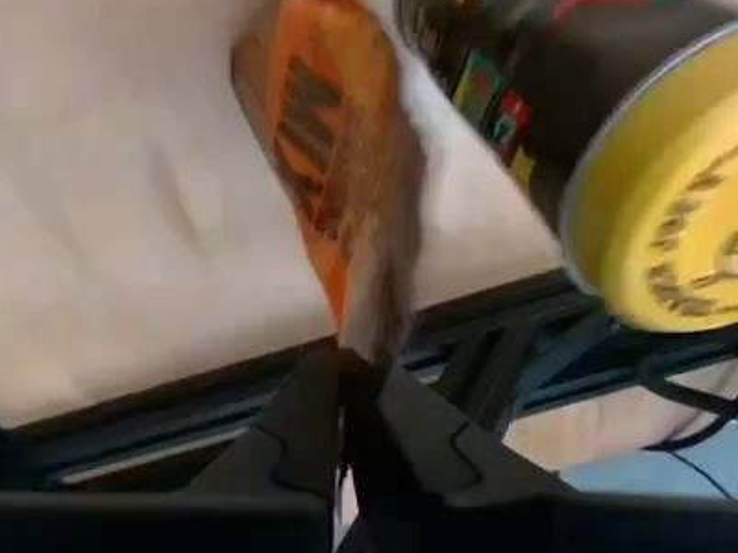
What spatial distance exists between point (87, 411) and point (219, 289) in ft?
0.287

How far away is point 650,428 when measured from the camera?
1.080 ft

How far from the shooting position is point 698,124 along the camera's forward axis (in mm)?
80

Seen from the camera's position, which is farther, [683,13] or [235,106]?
[235,106]

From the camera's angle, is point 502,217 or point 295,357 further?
point 295,357

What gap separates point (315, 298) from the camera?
232 mm

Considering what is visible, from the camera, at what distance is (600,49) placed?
9.5 cm

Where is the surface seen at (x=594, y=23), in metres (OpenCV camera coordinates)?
(0.035, -0.040, 0.099)

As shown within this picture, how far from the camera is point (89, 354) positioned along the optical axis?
0.224 m

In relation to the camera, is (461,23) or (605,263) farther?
(461,23)

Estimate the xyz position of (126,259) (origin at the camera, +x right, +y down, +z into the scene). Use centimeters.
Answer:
(-8.4, -0.6, 19.8)

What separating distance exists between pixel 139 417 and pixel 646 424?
0.818 feet

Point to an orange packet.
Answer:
[339,161]

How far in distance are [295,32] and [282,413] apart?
0.301ft

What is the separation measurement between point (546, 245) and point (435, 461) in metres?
0.187

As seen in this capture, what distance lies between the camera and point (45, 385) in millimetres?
229

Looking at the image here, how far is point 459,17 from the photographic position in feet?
0.431

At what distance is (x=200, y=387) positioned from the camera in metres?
0.244
